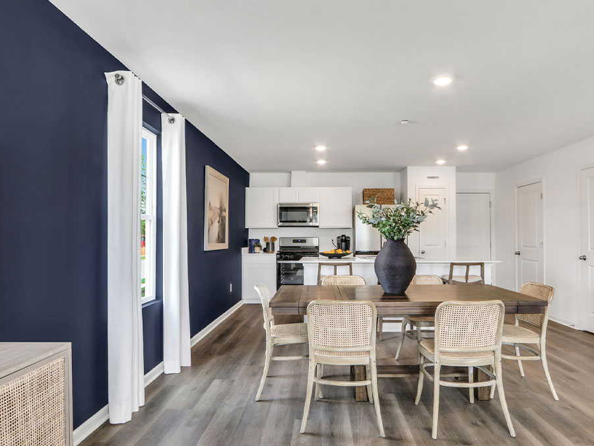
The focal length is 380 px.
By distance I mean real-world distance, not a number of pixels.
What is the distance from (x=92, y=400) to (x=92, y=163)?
1447 mm

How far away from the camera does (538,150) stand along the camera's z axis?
16.6 feet

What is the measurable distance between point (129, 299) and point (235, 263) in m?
3.83

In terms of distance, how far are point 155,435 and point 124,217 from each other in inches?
52.7

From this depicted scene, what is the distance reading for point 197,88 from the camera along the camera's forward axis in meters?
3.15

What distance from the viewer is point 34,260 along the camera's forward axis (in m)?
1.97

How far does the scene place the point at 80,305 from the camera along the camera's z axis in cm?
233

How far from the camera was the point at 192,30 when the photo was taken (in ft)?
7.33

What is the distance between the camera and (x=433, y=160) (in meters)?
5.96

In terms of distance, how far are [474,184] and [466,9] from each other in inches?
221

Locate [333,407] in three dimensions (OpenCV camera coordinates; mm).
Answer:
(263, 1292, 2677)

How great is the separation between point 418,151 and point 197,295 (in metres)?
3.51

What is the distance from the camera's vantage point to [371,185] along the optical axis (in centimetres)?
716

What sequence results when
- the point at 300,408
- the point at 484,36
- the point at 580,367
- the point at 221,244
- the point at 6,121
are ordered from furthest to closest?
1. the point at 221,244
2. the point at 580,367
3. the point at 300,408
4. the point at 484,36
5. the point at 6,121

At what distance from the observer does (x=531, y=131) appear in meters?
4.16

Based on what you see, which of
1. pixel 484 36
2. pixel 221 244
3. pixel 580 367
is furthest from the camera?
pixel 221 244

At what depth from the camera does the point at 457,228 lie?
275 inches

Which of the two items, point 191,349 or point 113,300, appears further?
point 191,349

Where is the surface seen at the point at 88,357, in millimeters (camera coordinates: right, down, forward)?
(-1248, 809, 2424)

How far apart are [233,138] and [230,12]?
2756 mm

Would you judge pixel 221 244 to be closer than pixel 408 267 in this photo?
No

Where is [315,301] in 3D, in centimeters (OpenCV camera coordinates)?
(11, 47, 227)

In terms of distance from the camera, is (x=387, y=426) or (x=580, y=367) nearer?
(x=387, y=426)
